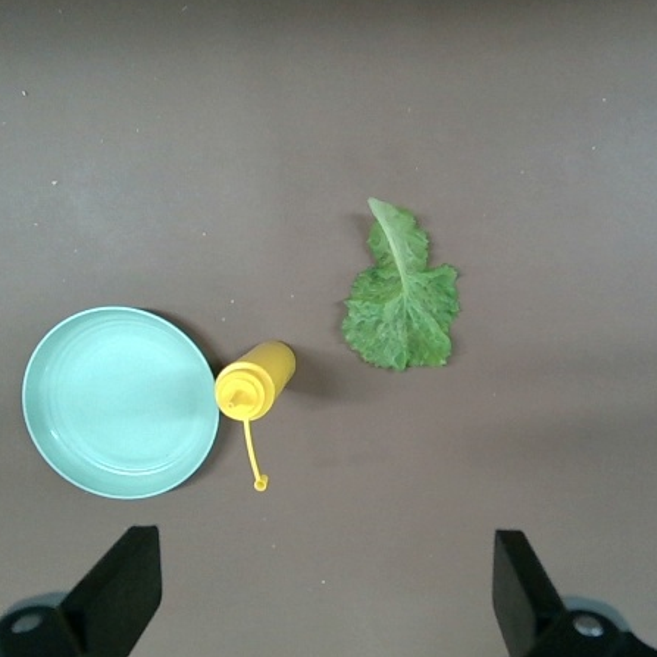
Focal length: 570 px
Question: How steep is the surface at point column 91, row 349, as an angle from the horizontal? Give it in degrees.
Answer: about 7°

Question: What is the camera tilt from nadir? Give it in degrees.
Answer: about 9°

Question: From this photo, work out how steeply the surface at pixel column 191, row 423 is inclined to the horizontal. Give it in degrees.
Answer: about 16°

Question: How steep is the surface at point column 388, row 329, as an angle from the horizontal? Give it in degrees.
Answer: about 14°

